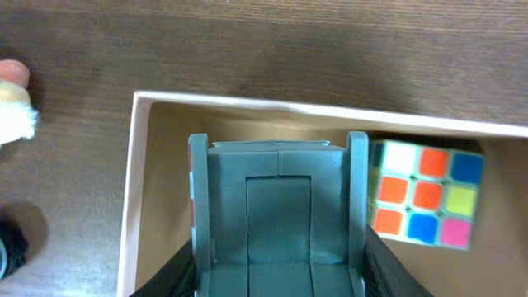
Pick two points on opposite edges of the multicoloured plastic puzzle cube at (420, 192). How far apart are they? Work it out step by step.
Real span ≈ 5.5 cm
Endpoints: (414, 242), (427, 147)
Span in the image = √((427 − 414)² + (242 − 147)²) = 96 px
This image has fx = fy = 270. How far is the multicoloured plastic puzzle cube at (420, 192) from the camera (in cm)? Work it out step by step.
Depth = focal length × real span ÷ span in the image = 270 × 5.5 ÷ 96 = 15.5 cm
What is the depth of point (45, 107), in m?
0.230
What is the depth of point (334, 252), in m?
0.079
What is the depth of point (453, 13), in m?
0.205
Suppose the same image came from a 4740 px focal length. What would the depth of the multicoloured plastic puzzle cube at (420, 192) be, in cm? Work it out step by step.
Depth = focal length × real span ÷ span in the image = 4740 × 5.5 ÷ 96 = 271.6 cm
